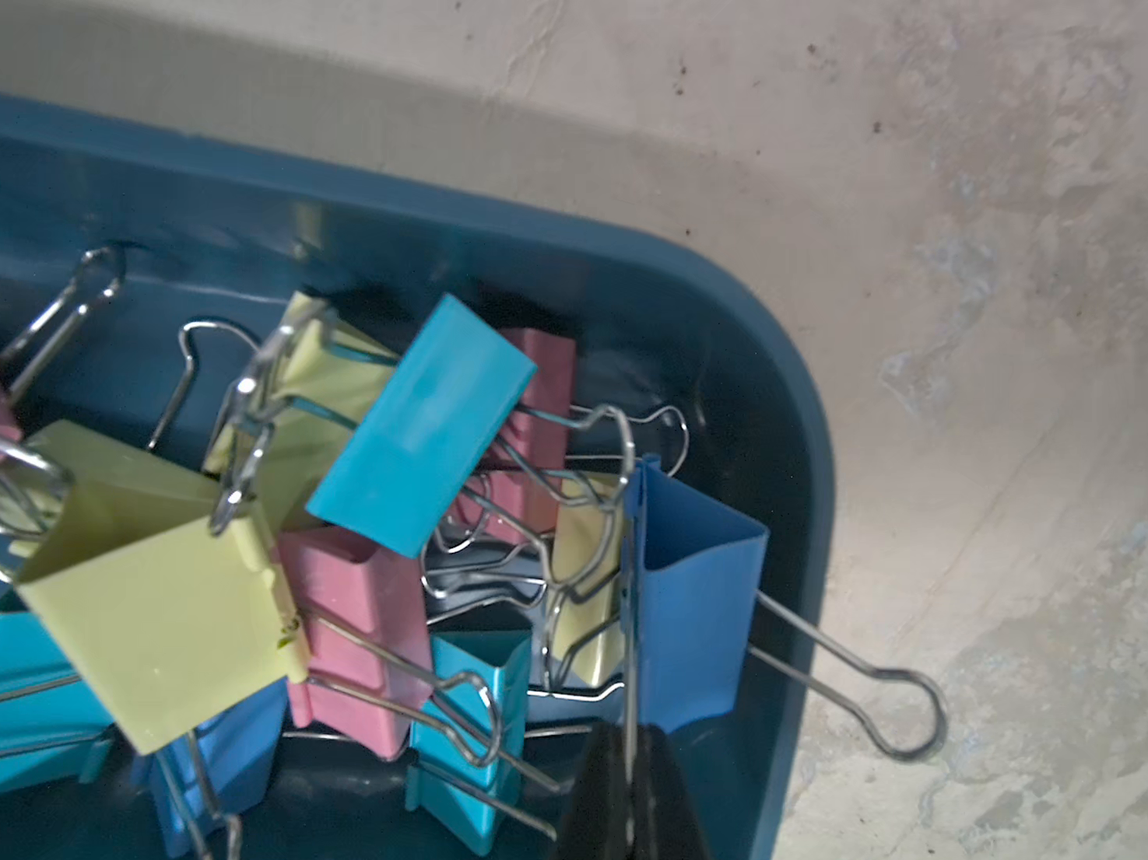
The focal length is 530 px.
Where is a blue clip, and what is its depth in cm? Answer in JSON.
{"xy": [389, 487], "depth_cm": 11.3}
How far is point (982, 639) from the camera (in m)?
0.20
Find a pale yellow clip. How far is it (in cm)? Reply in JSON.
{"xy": [161, 604], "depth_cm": 10.4}
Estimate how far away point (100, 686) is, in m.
0.10
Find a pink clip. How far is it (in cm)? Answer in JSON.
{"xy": [348, 578], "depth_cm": 12.2}
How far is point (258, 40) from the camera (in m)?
0.13
